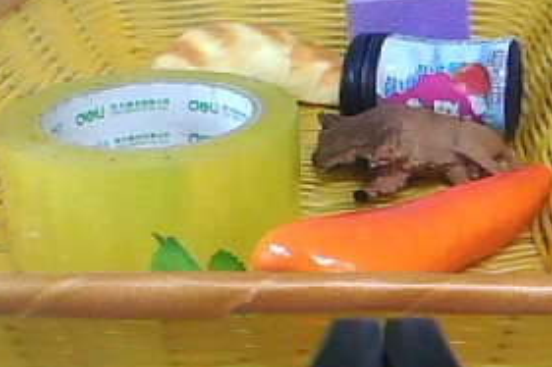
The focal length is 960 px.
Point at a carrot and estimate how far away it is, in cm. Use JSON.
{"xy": [441, 230], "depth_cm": 31.4}
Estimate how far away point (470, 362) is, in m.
0.23
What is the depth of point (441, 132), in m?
0.40
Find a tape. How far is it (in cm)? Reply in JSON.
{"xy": [136, 171], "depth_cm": 30.8}
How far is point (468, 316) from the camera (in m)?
0.21
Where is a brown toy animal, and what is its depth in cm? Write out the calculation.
Location: (401, 142)
Endpoints: (313, 162), (497, 133)
Size in pixels = sqrt((497 - 313)**2 + (162 - 133)**2) = 186 px
Physical size ~ 7.9 cm
Distance from the camera = focal length * physical size / size in pixels = 960 * 7.9 / 186 = 40.8 cm
